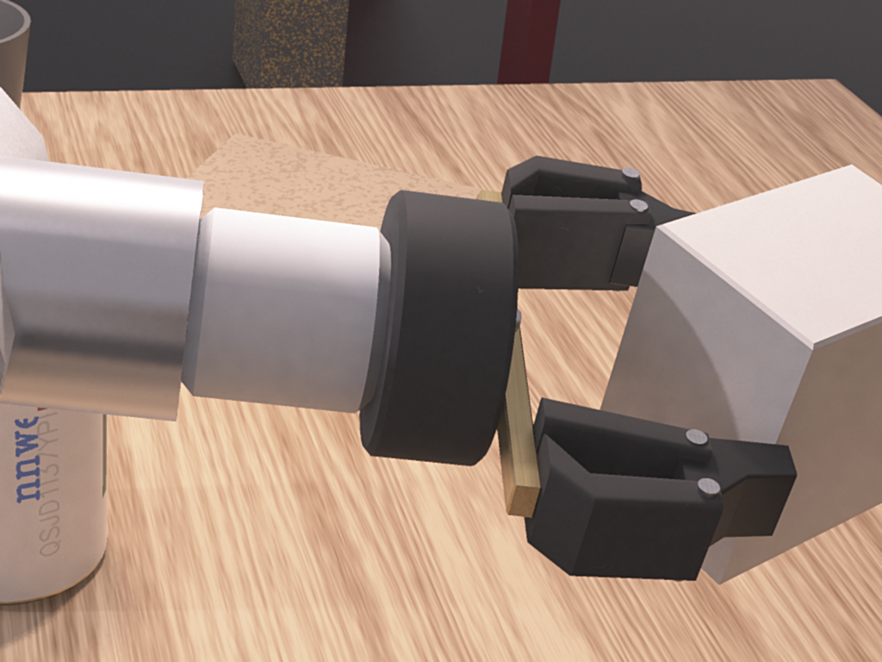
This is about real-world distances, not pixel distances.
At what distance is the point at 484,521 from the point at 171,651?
0.151m

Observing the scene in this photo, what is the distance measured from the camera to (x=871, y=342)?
1.178 ft

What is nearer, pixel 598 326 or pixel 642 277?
pixel 642 277

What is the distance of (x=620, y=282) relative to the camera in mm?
427

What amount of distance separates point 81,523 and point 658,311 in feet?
1.030

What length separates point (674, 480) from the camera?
0.340 m

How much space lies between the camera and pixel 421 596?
65.4 cm

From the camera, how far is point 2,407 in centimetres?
57.6

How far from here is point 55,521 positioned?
610 millimetres

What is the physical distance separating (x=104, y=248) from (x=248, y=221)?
1.35 inches

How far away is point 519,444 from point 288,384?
0.175ft

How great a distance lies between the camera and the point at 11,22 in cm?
88.4

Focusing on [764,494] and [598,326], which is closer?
[764,494]

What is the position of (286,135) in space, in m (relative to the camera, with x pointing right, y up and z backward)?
(-0.093, 0.118, -1.014)

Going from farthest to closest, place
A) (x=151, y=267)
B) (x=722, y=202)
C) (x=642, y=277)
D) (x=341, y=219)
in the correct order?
(x=722, y=202) > (x=341, y=219) > (x=642, y=277) > (x=151, y=267)

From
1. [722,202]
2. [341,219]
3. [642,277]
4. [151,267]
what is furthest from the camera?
[722,202]

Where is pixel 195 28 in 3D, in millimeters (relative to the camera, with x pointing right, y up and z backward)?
(-433, 535, -2965)

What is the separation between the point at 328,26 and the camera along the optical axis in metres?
2.623

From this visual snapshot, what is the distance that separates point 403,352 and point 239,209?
0.494 meters

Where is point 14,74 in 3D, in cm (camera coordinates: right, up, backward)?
(-21.8, 13.1, -85.7)

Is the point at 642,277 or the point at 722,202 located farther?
the point at 722,202

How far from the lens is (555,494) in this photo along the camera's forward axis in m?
0.338

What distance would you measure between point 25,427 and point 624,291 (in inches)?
15.42
